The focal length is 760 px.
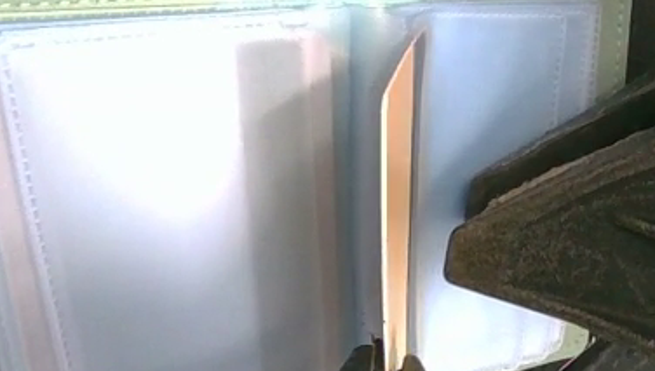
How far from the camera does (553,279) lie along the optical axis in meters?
0.139

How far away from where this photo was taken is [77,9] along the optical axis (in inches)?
5.23

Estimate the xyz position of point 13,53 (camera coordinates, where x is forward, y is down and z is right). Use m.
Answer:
(0.128, -0.021, -0.050)

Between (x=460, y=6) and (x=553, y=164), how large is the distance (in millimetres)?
39

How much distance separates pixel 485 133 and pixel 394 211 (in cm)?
2.9

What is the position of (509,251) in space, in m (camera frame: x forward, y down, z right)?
(0.140, 0.013, 0.035)

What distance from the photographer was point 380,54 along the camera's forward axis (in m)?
0.155

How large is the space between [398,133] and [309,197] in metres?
0.023

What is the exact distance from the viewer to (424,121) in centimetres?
16.3

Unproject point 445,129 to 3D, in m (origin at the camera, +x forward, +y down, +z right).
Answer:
(0.166, -0.012, 0.026)

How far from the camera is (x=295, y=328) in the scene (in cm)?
16.4

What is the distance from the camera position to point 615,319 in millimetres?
135

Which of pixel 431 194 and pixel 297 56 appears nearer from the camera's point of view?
pixel 297 56

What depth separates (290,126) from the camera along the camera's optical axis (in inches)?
5.91

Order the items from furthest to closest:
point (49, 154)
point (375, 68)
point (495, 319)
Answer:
point (495, 319), point (375, 68), point (49, 154)

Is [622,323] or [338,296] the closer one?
[622,323]

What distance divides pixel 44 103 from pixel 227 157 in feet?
0.107

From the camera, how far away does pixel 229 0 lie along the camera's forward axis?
0.471 ft

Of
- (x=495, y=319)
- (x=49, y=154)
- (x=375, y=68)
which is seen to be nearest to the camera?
(x=49, y=154)

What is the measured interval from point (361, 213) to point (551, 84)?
5.5 cm

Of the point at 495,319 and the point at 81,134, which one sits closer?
the point at 81,134

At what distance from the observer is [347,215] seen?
0.529 feet
